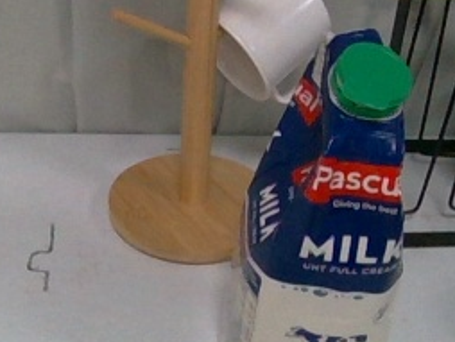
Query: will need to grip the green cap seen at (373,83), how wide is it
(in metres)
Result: approx. 0.032 m
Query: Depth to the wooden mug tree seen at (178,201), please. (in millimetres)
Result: approx. 537 mm
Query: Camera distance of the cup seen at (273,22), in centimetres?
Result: approx. 47.0 cm
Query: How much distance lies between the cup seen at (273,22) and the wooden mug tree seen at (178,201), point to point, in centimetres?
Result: approx. 15.3 cm
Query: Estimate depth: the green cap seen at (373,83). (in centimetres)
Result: approx. 28.3 cm
